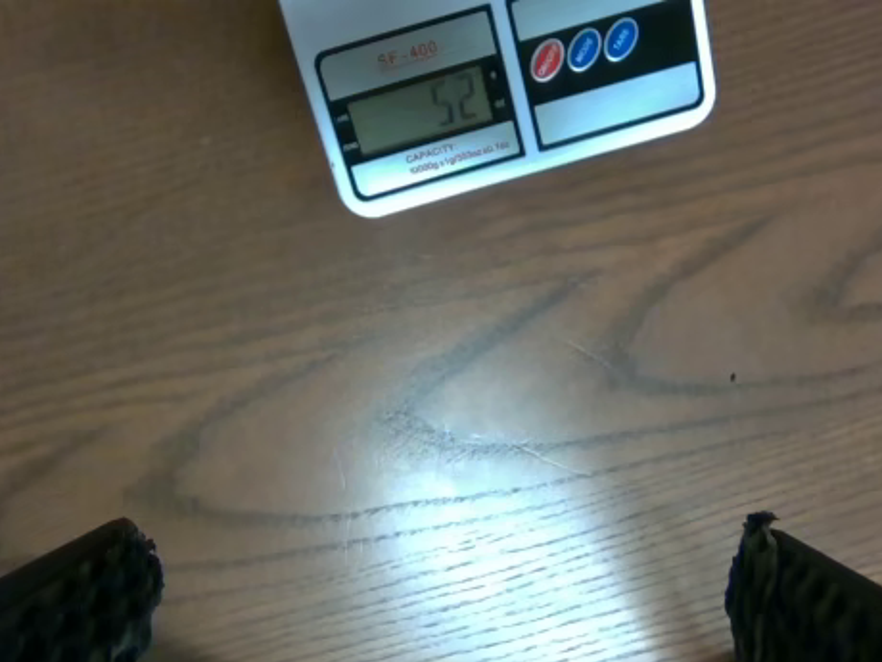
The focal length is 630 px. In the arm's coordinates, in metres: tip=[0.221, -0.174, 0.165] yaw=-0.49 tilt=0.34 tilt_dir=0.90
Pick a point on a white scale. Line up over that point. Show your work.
White scale: pixel (472, 93)
Spot straight below the gripper: (422, 373)
Gap right in the picture ≈ 0.018 m
Gap up in the picture ≈ 0.111 m
Picture right, in the arm's axes = (cos(yaw), sin(yaw)) = (cos(-0.49), sin(-0.49)) = (0.882, -0.471)
Picture up, in the arm's axes = (-sin(yaw), cos(yaw)) = (0.471, 0.882)
Move = gap right · picture right + gap up · picture up = 0.018 · (0.882, -0.471) + 0.111 · (0.471, 0.882) = (0.068, 0.089) m
New position = tip + move = (0.221, -0.174) + (0.068, 0.089) = (0.289, -0.085) m
Length of the move = √(0.068² + 0.089²) = 0.112 m
Lined up before moving (within 0.02 m)? 0.112 ≥ 0.02, so no
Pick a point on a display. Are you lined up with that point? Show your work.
Display: pixel (438, 106)
Spot straight below the gripper: (422, 373)
Gap right in the picture ≈ 0.005 m
Gap up in the picture ≈ 0.106 m
Picture right, in the arm's axes = (cos(yaw), sin(yaw)) = (cos(-0.49), sin(-0.49)) = (0.882, -0.471)
Picture up, in the arm's axes = (-sin(yaw), cos(yaw)) = (0.471, 0.882)
Move = gap right · picture right + gap up · picture up = 0.005 · (0.882, -0.471) + 0.106 · (0.471, 0.882) = (0.054, 0.091) m
New position = tip + move = (0.221, -0.174) + (0.054, 0.091) = (0.275, -0.083) m
Length of the move = √(0.054² + 0.091²) = 0.106 m
Lined up (within 0.02 m)? 0.106 ≥ 0.02, so no
